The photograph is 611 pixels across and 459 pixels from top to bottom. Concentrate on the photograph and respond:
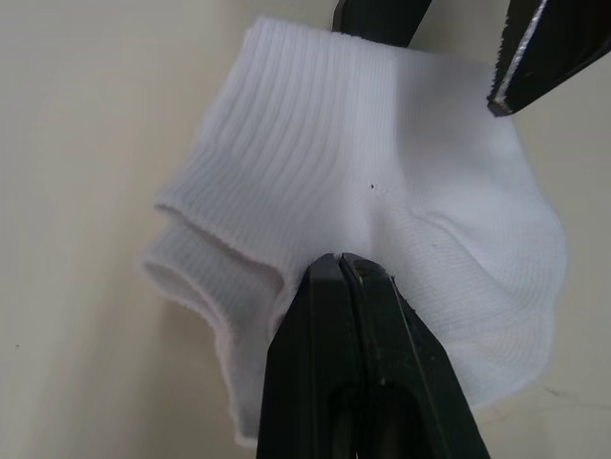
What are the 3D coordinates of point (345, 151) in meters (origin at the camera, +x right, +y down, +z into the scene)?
(0.011, -0.021, 0.105)

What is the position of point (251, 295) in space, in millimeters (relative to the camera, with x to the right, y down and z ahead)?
(-11, 14, 78)

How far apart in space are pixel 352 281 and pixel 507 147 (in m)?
0.078

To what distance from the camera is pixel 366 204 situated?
0.334ft

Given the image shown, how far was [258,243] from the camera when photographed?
0.267 ft

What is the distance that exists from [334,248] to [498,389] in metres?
0.052

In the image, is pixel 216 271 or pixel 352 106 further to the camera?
pixel 352 106

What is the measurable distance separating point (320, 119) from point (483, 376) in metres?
0.078

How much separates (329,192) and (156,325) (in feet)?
0.210

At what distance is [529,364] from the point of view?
92 mm

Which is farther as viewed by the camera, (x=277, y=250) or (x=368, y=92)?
(x=368, y=92)

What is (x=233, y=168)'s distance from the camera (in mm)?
91

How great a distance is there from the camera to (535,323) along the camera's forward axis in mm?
95

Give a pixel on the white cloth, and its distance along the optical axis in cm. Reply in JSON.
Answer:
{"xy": [383, 172], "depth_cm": 10.7}

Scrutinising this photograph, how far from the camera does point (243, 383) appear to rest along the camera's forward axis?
0.241ft

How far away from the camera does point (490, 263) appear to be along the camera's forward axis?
100mm

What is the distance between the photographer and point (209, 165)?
89 millimetres
